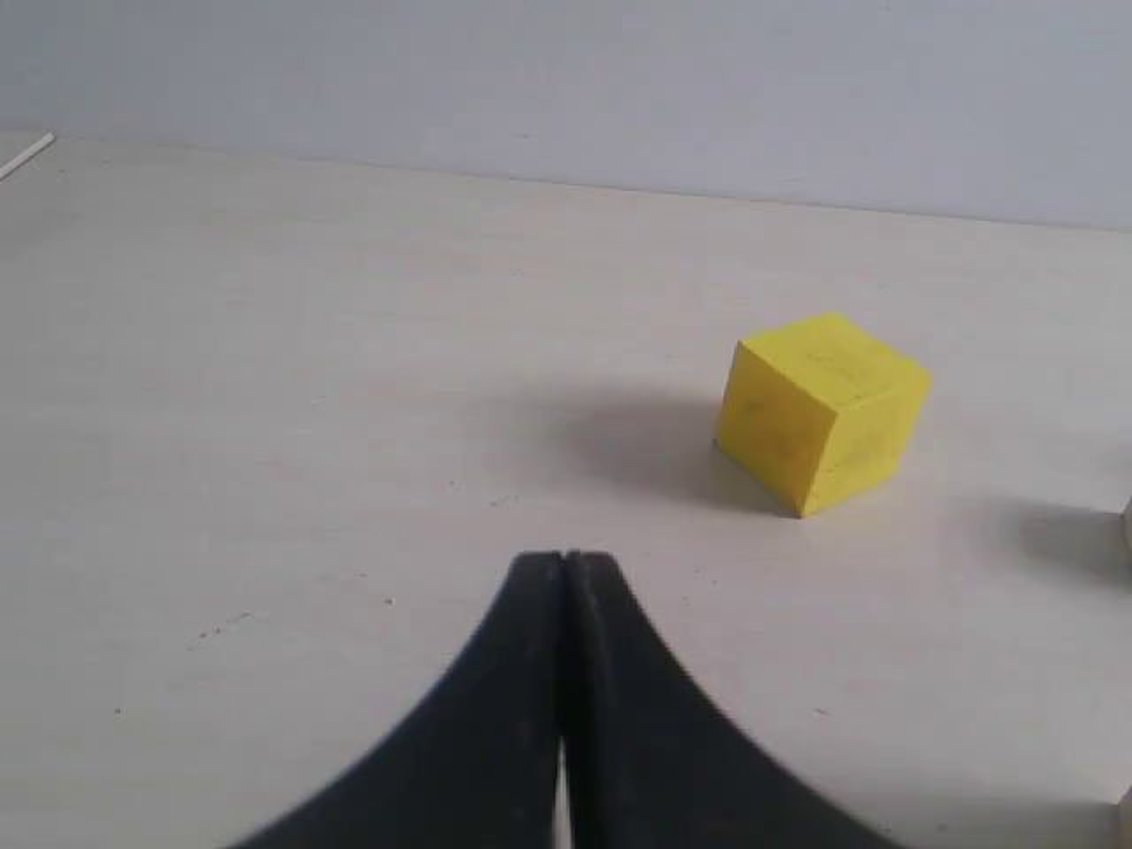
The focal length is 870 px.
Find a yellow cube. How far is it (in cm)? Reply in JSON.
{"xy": [823, 402], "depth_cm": 35.4}
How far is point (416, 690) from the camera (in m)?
0.301
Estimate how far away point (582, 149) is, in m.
0.648
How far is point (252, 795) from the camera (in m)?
0.268
